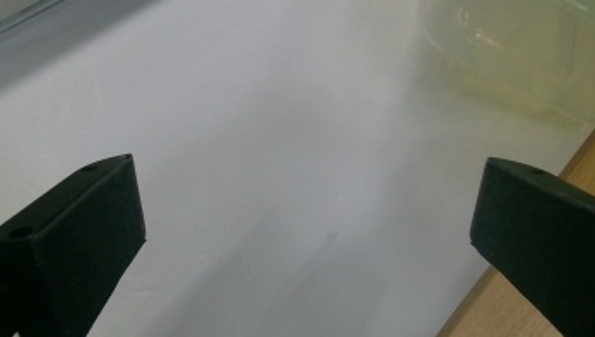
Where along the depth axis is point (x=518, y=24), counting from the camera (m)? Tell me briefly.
The estimated depth of point (x=518, y=24) from the camera is 0.19 metres.
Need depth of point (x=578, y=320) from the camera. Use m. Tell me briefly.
In camera coordinates, point (x=578, y=320) has a depth of 0.07 metres.
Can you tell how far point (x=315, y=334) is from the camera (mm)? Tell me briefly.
Point (x=315, y=334) appears at a camera distance of 117 millimetres.
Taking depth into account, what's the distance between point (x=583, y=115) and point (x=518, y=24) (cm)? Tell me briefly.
The real-world distance between point (x=583, y=115) and point (x=518, y=24) is approximately 6 centimetres.
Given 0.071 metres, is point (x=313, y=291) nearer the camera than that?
No.
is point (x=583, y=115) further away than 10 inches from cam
No.
